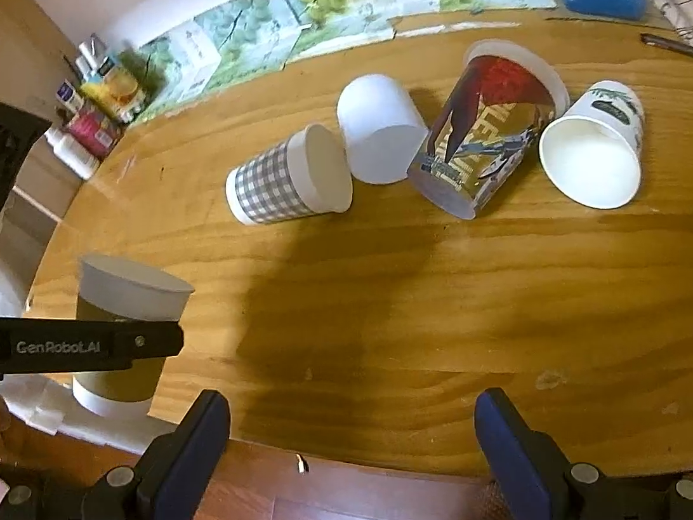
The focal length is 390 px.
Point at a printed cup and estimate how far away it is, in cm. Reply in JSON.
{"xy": [300, 178], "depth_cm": 26.4}
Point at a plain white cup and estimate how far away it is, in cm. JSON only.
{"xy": [384, 129], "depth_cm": 26.1}
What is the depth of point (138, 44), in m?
0.516
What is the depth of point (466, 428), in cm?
21.3
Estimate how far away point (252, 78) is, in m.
0.477
